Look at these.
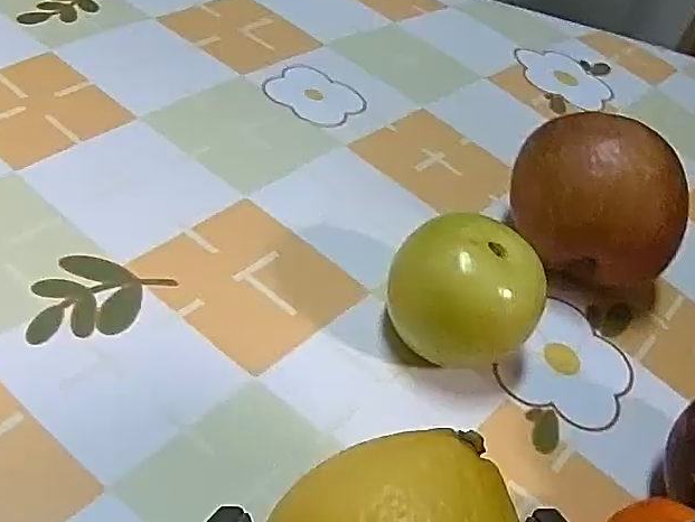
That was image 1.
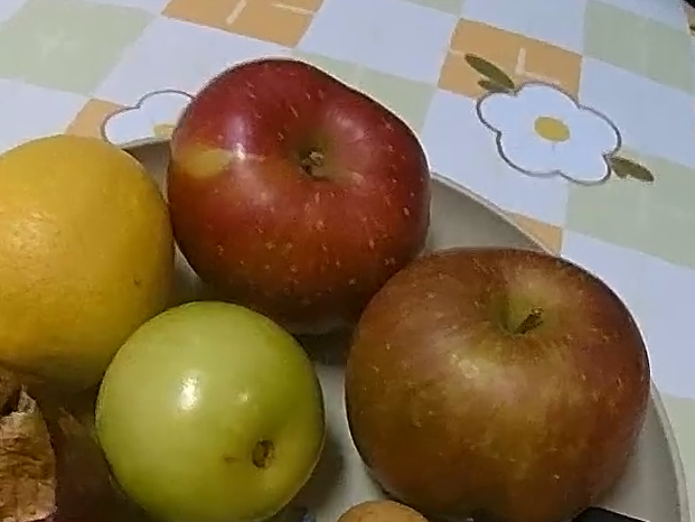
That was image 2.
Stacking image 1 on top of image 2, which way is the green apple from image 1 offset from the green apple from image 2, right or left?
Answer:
right
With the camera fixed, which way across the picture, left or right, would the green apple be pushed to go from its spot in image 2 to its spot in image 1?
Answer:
right
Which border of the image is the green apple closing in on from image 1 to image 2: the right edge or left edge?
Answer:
left edge
